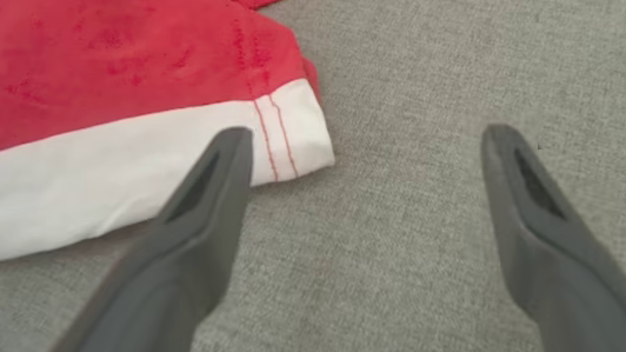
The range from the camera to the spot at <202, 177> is 101 millimeters.
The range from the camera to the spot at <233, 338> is 147 millimeters.
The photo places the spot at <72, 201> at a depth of 157 millimeters.
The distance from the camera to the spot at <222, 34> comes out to 171 millimeters.
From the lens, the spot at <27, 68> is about 166 millimeters away.
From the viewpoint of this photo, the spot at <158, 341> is 78 millimeters away.
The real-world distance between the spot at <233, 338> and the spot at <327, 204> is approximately 40 millimeters.
